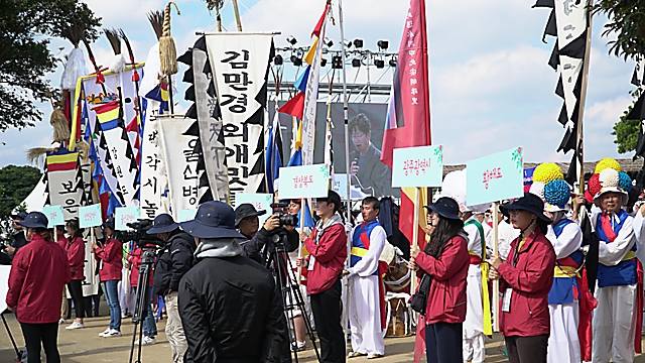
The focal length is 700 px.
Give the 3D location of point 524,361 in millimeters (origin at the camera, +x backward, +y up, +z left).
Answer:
(-5219, -1350, -1516)

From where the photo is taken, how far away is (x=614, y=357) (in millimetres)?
7406

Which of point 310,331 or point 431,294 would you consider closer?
point 431,294

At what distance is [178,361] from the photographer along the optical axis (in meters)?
6.75

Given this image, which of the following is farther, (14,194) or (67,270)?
(14,194)

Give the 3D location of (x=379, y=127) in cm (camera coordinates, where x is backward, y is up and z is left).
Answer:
(-3356, 260, -275)

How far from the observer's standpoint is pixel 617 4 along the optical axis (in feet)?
18.7

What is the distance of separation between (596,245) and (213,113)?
4.82 meters

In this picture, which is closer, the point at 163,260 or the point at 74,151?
the point at 163,260

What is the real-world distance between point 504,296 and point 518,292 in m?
0.24

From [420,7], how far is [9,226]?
1442 cm

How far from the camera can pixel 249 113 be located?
8695mm

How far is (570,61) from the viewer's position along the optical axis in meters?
7.12

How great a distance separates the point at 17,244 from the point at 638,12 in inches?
423

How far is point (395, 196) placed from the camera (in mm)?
33562

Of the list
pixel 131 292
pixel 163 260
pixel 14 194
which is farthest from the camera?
pixel 14 194

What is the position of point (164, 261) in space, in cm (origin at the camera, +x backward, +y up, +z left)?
(-678, -78, 154)

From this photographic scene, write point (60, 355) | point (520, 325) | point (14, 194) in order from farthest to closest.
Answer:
1. point (14, 194)
2. point (60, 355)
3. point (520, 325)

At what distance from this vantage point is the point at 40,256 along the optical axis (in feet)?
24.9

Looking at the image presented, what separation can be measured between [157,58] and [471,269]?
6.15 metres

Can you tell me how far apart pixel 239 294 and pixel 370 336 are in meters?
5.51

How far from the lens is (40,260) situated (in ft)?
24.9

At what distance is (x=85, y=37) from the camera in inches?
595
